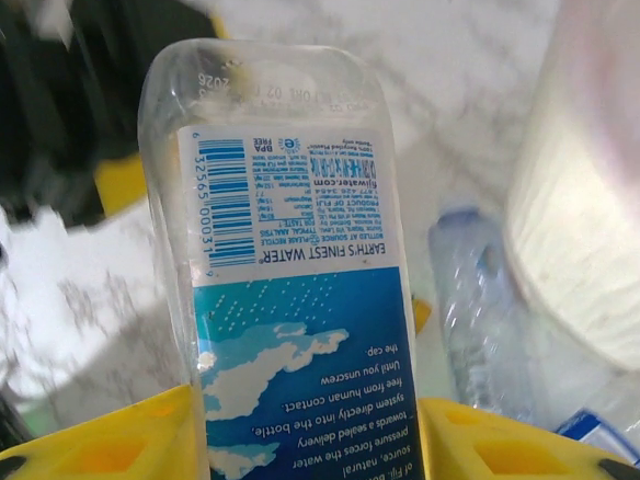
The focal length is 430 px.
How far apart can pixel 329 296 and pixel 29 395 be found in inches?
17.50

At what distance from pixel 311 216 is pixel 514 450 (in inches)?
2.06

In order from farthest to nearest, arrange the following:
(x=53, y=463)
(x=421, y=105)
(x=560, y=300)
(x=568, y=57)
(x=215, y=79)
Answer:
(x=421, y=105)
(x=560, y=300)
(x=568, y=57)
(x=215, y=79)
(x=53, y=463)

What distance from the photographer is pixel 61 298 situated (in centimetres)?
43.1

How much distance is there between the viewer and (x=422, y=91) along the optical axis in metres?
0.444

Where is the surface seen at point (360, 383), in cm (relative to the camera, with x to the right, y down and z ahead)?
(0.7, 2.6, 7.9)

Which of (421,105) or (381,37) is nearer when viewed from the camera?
(421,105)

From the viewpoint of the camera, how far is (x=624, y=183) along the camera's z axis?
15.5 cm

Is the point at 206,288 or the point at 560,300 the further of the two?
the point at 560,300

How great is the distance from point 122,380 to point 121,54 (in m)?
0.326

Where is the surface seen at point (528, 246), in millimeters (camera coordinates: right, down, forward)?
(138, 4, 286)

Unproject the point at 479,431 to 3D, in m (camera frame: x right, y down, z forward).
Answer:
(0.027, 0.032, 0.072)

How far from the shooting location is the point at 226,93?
8.1 cm

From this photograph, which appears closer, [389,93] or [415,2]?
[389,93]

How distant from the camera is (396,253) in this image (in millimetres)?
87

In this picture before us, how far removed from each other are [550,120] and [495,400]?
0.215 m

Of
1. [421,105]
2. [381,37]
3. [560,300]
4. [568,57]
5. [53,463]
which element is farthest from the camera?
[381,37]

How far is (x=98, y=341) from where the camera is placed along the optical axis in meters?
0.405

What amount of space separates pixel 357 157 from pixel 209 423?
0.056m

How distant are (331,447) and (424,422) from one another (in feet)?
0.061

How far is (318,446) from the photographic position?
74 millimetres

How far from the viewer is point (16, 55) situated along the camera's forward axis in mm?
142

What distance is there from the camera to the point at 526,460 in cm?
7.0
